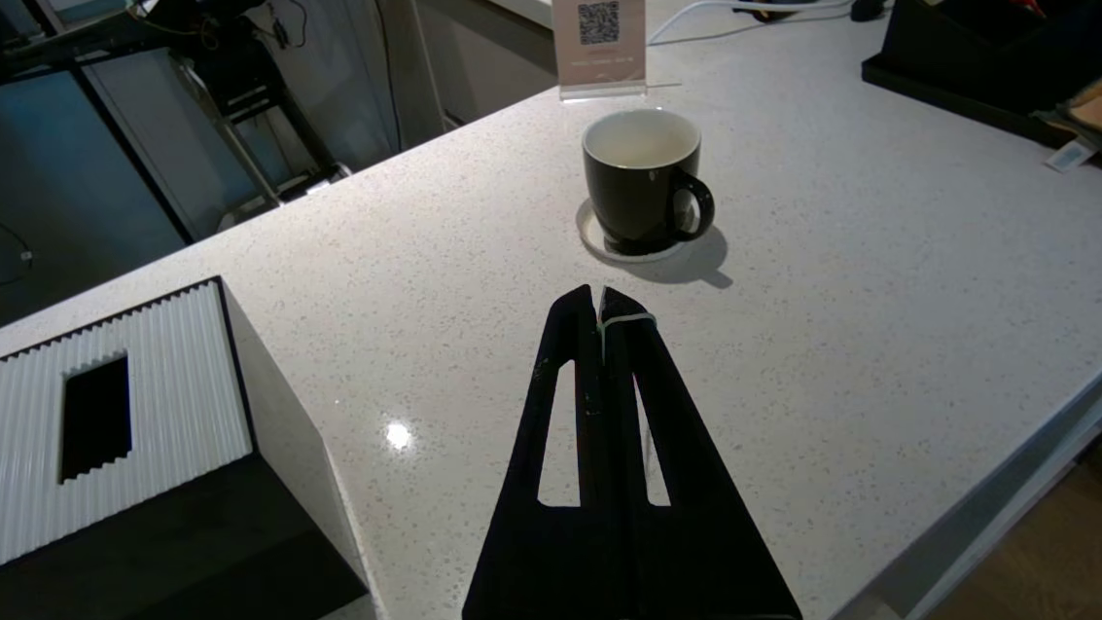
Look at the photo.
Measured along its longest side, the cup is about 4.6 in.
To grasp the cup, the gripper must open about 3.3 in.
